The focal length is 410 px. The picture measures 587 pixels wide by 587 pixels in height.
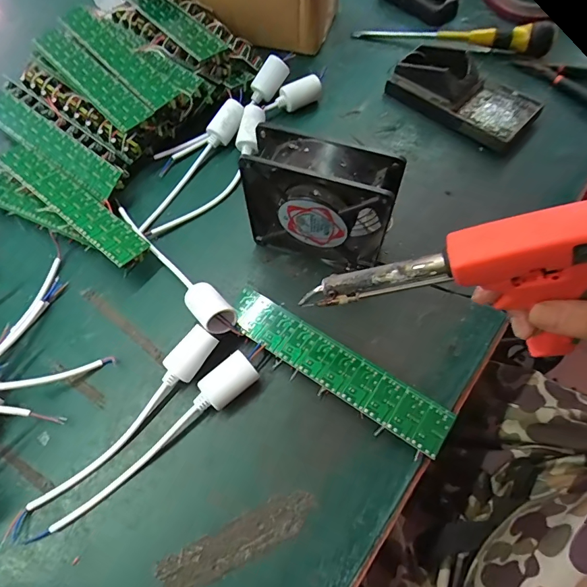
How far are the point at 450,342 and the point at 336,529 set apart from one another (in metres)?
0.18

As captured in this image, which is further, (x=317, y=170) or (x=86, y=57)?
(x=86, y=57)

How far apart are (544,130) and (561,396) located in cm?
29.1

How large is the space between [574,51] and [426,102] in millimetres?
188

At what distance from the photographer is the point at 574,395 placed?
1.505 feet

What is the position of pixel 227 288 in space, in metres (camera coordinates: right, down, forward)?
(-0.063, -0.005, 0.395)

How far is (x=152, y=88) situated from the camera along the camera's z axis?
1.443 feet

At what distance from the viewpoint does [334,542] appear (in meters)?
0.30

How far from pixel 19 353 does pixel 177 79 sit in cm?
32.4

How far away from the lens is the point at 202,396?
12.94 inches

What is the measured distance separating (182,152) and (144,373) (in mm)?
252

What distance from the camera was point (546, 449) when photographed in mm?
416

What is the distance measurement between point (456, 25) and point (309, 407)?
0.50 metres

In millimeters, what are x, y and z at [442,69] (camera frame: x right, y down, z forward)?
(160, -239, 442)

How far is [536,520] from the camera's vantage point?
0.33 metres

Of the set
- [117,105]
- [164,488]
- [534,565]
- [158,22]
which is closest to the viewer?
[534,565]

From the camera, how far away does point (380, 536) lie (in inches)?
11.87

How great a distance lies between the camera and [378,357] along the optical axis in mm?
370

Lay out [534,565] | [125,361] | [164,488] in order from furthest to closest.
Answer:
[125,361]
[164,488]
[534,565]

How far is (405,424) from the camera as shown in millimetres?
318

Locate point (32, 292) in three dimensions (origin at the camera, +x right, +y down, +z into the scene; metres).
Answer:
(-0.252, -0.001, 0.399)

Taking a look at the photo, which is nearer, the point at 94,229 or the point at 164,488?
the point at 164,488

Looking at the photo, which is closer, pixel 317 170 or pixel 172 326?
pixel 317 170
